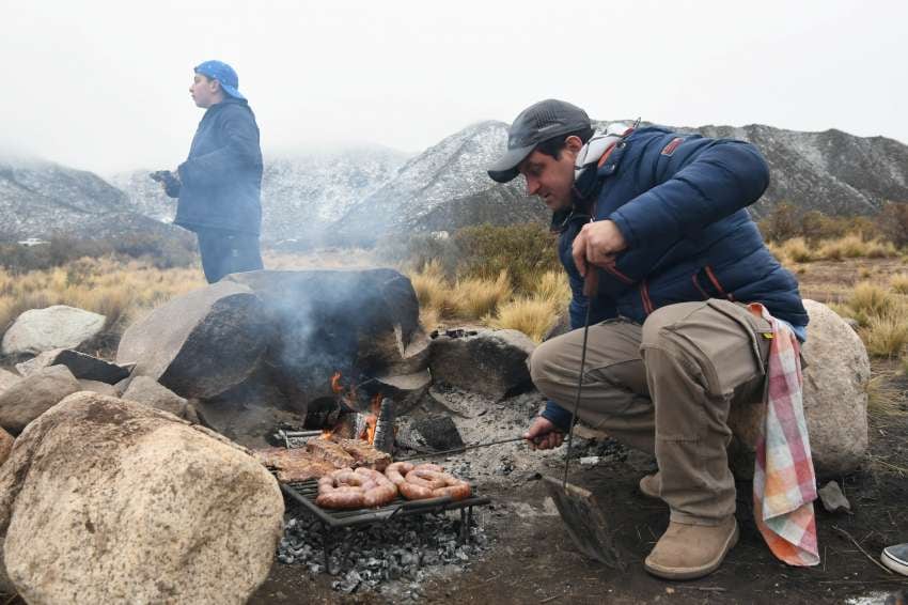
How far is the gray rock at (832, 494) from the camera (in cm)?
318.0
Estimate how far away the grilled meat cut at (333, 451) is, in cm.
384.2
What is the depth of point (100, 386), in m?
4.184
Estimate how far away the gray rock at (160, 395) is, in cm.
398.0
